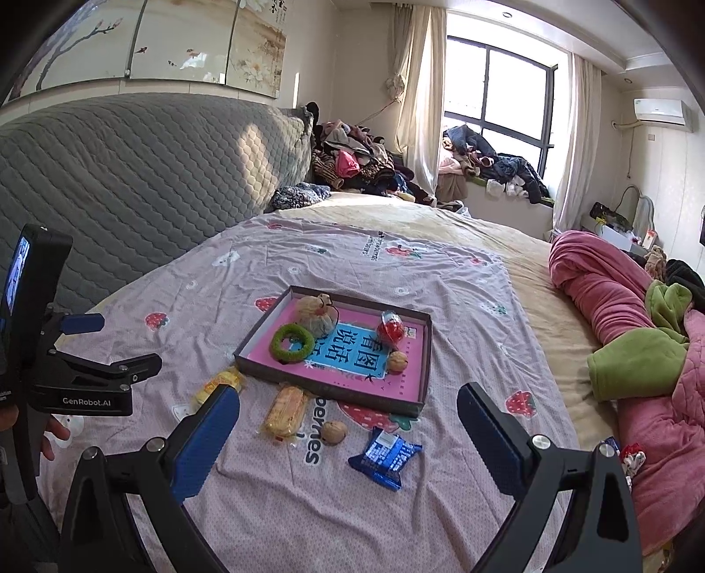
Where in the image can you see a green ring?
(292, 343)

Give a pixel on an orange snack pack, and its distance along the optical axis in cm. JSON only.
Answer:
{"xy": [287, 410], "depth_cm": 33.0}

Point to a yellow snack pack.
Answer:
(221, 377)

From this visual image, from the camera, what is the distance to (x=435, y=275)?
714 millimetres

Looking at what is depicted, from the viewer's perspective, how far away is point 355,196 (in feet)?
5.304

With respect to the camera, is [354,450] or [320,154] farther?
[320,154]

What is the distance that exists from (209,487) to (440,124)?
2.830m

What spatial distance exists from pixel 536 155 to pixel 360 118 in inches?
89.51

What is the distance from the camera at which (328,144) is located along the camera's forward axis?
1748mm

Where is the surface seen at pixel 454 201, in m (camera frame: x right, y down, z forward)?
(0.981, -0.998, 2.260)

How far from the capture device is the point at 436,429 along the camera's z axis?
343mm

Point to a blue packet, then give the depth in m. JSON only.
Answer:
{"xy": [385, 456], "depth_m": 0.283}

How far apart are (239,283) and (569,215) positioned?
308.8 cm

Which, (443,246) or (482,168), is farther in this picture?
(482,168)

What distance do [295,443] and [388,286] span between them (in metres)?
0.437

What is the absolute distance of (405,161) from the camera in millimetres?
2244

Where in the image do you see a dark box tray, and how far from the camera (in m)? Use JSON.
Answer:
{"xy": [328, 388], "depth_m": 0.376}

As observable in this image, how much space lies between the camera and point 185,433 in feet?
0.239

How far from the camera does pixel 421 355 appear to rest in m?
0.470

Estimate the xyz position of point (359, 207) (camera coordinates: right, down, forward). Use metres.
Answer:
(0.051, -0.531, 1.356)

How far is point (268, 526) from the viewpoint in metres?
0.208

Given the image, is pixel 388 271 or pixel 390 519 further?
pixel 388 271
